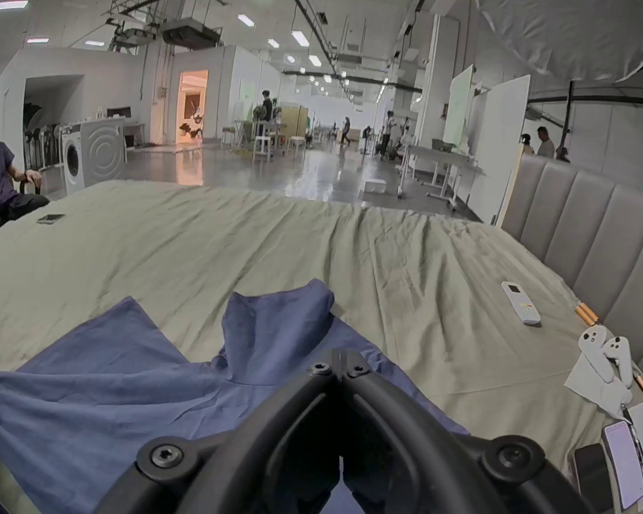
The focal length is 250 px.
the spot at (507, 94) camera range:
1918 mm.
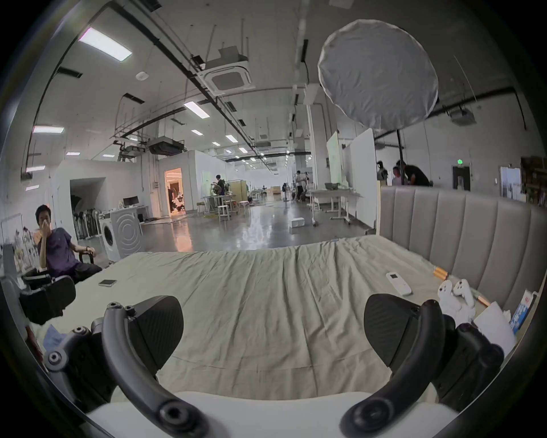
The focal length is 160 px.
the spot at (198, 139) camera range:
6787 mm.
